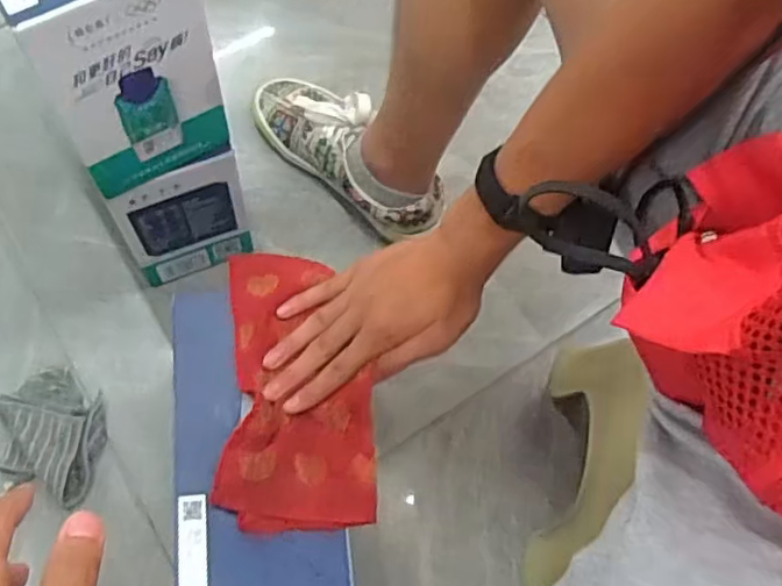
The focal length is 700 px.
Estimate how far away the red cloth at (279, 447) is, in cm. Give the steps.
Edge pixels: (293, 257), (293, 532)
Real size ≈ 21.7 cm
Apparent size = 532 − 257 = 275 px
Distance = focal length × real size ÷ apparent size = 700 × 21.7 ÷ 275 = 55.2 cm
